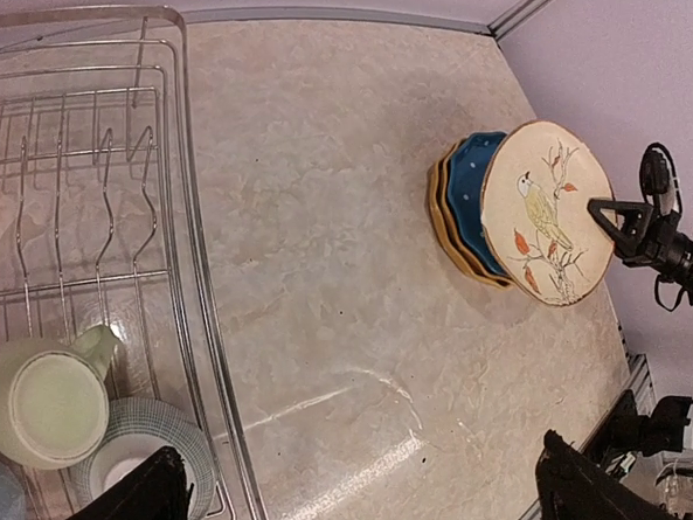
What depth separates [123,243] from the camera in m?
0.310

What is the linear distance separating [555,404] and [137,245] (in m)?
0.554

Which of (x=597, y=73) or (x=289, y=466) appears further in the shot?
(x=597, y=73)

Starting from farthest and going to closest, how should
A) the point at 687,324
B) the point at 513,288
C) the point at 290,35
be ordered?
1. the point at 687,324
2. the point at 513,288
3. the point at 290,35

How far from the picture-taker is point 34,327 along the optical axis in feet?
0.845

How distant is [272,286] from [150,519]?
0.291 meters

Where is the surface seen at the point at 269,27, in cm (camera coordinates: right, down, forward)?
(-9.3, -27.7, 43.4)

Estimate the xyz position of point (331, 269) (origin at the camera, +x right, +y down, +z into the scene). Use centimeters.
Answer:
(-1.5, 0.9, 39.6)

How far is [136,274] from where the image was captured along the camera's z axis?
1.015 ft

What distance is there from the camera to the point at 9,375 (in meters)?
0.147

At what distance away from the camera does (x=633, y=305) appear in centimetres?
68.2

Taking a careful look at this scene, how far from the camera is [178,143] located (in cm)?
35.1

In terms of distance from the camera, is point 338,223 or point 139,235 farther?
point 338,223

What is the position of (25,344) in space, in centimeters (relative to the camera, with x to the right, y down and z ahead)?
(-16.7, 4.3, 16.6)

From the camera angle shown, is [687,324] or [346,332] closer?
[346,332]

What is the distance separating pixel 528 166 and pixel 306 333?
282 mm

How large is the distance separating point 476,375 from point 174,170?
0.388 meters

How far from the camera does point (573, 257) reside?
404 millimetres

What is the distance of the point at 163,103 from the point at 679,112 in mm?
754

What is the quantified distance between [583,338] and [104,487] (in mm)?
651

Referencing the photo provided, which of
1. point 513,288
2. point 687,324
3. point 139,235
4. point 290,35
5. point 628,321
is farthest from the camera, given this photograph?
point 628,321

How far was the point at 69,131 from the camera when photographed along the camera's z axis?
0.304 meters

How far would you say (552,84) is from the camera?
2.266 ft
